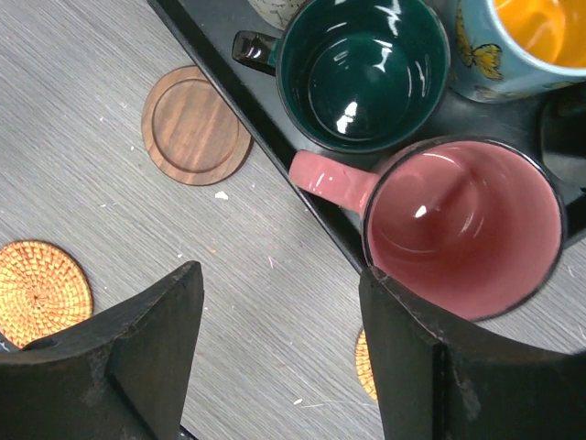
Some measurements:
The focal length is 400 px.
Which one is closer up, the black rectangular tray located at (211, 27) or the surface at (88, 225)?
Of the black rectangular tray located at (211, 27) and the surface at (88, 225), nearest the camera position is the black rectangular tray located at (211, 27).
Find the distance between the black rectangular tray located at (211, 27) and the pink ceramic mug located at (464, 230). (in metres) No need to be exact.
The real-world distance between the black rectangular tray located at (211, 27) and the pink ceramic mug located at (464, 230) is approximately 0.24 m.
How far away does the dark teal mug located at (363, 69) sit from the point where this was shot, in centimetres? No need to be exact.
Looking through the camera, the dark teal mug located at (363, 69) is about 28 cm away.
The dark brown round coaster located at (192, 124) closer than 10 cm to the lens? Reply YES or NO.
NO.
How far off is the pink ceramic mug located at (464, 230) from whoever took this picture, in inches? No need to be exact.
The camera sees the pink ceramic mug located at (464, 230) at a depth of 11 in.
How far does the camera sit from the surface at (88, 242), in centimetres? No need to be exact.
Along the camera's viewing axis, the surface at (88, 242) is 34 cm out.
